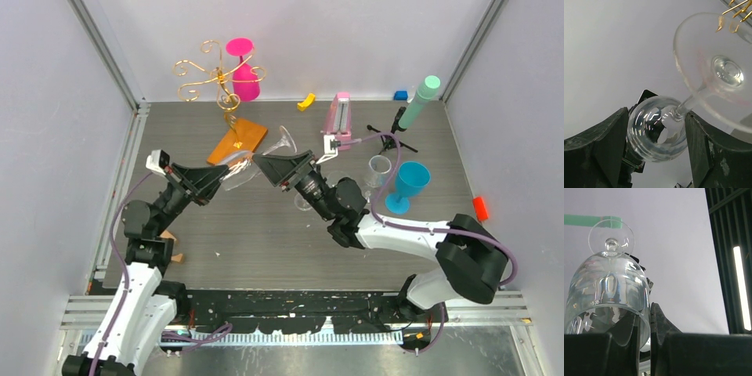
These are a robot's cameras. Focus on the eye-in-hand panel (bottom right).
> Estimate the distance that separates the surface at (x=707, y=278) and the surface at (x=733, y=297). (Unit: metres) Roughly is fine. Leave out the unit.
1.98
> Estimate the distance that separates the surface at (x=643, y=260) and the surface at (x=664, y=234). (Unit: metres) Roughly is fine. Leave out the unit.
0.18
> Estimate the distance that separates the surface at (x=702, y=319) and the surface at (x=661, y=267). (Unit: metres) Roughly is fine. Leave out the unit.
0.38
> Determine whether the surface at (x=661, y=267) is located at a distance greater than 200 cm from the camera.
no
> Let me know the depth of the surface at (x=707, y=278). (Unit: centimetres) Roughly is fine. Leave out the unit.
99
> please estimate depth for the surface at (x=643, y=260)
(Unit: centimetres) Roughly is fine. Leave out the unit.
89
